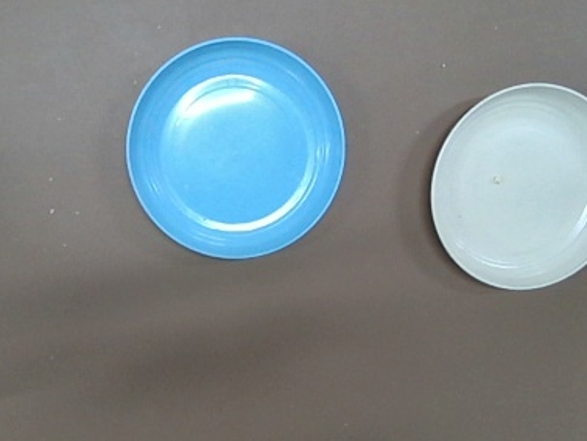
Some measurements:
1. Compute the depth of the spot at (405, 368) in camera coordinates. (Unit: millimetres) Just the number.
631
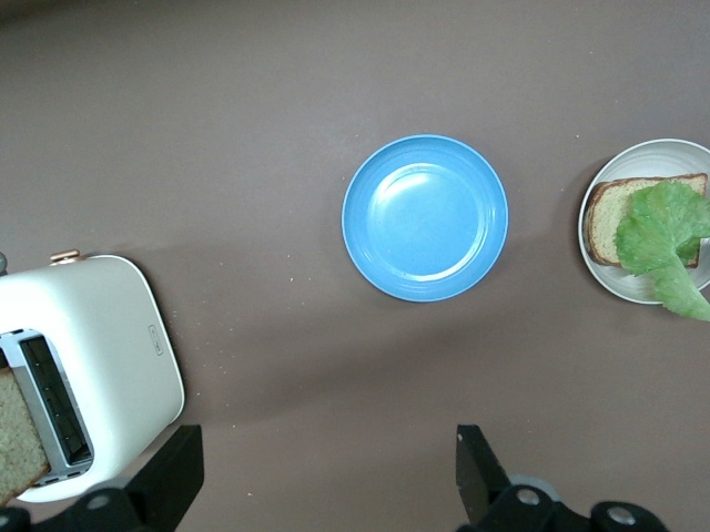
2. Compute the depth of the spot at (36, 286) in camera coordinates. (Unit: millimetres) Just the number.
386
